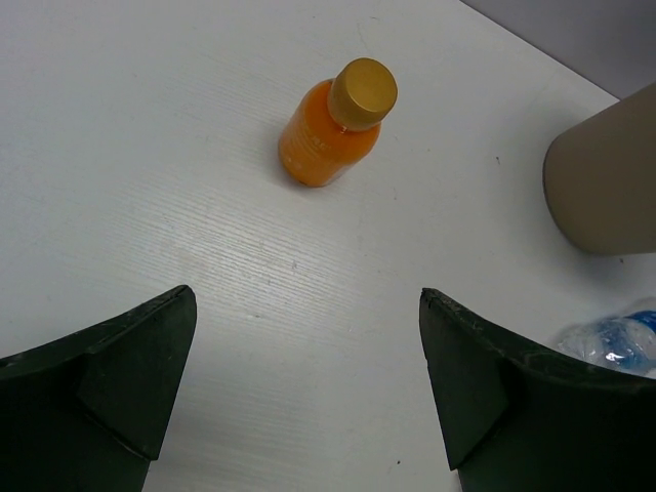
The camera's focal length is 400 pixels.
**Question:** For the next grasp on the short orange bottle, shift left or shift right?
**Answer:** right

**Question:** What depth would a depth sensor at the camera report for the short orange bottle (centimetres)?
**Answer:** approx. 28 centimeters

